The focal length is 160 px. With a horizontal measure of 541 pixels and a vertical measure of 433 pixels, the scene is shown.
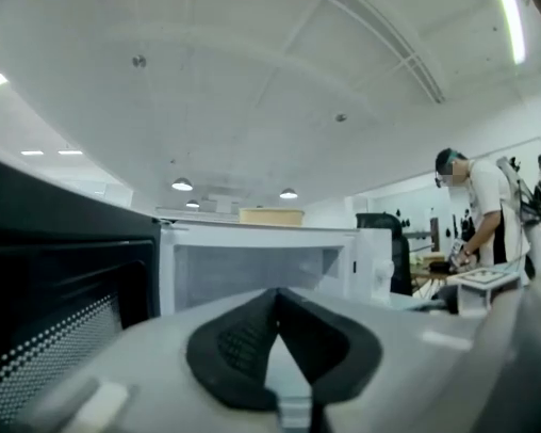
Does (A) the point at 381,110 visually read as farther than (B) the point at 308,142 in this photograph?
No

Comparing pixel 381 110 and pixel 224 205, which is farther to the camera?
pixel 224 205

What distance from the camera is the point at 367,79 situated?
194.8cm

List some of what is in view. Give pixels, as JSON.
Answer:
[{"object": "person", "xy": [482, 211]}, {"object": "door", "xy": [32, 270]}]

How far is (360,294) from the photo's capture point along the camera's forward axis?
287 mm

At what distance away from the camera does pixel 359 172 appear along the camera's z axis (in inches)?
136.20

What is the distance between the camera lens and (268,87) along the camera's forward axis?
7.739 feet

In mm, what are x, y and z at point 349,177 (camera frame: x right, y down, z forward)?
(1987, -966, 3726)

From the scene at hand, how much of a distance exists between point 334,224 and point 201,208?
15.919ft

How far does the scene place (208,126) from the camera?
3.080 m

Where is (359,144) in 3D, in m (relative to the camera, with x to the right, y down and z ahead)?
(2.134, -1.712, 3.366)

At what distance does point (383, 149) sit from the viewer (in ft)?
9.448

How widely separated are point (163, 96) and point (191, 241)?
137.87 inches

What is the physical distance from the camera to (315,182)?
480.5cm

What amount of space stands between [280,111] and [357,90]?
150.6 cm

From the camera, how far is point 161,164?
4023mm

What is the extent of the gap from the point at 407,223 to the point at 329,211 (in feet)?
7.829

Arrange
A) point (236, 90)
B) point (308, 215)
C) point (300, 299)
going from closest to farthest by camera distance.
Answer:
point (300, 299)
point (236, 90)
point (308, 215)
